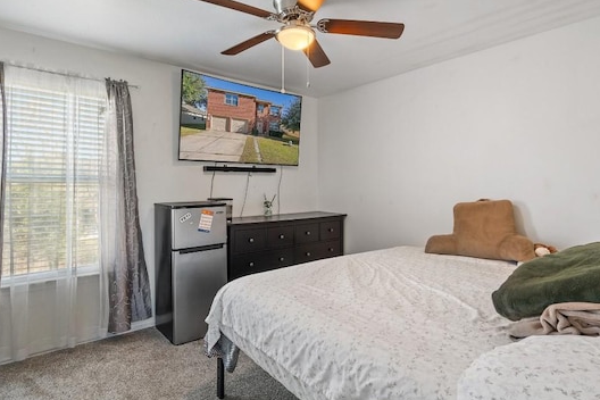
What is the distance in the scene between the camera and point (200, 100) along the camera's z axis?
10.7 ft

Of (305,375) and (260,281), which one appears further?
(260,281)

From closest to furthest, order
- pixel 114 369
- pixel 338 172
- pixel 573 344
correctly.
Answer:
1. pixel 573 344
2. pixel 114 369
3. pixel 338 172

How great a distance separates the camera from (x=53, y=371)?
7.87ft

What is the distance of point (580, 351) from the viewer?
0.94 metres

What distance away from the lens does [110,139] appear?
9.25 feet

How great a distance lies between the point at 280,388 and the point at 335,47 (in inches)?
102

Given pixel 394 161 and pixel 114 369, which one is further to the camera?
pixel 394 161

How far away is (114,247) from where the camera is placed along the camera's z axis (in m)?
2.86

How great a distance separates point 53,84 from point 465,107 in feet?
11.3

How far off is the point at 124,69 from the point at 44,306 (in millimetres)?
2068

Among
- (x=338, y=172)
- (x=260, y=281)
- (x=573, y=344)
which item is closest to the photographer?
(x=573, y=344)

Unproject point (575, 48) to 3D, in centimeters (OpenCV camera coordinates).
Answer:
(199, -110, 239)

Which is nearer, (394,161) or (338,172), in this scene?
(394,161)

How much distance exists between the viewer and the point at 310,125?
443 cm

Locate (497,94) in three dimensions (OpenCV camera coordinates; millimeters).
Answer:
(1658, -890, 2804)

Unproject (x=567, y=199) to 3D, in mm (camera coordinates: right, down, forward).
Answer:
(1959, -10, 2484)

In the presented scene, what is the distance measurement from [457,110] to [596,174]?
114cm

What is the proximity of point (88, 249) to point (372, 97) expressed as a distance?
3185mm

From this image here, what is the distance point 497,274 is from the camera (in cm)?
224

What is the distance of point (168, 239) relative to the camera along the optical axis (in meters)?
2.88

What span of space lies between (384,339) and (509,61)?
2592mm

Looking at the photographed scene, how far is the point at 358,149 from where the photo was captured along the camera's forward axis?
3964mm
